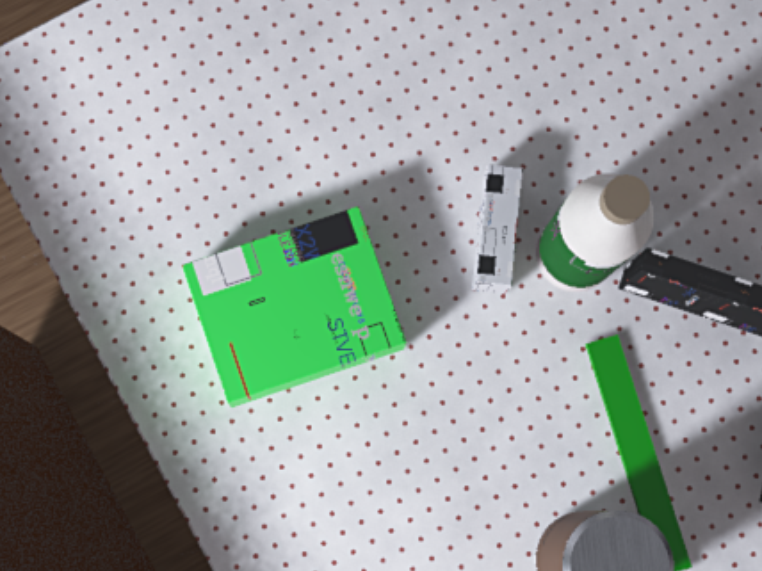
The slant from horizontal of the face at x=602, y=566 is 0°.
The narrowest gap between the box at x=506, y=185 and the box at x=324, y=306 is 6.6 centimeters.
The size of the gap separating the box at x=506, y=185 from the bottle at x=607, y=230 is 2.0 centimeters.
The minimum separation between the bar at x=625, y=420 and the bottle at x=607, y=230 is 4.0 centimeters.
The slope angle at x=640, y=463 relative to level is 0°.
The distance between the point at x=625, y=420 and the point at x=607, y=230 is 17.5 centimeters.
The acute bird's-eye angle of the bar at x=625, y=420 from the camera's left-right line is 74°.
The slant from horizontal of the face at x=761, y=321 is 89°.
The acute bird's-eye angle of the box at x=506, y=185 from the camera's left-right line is 84°.
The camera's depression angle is 78°.
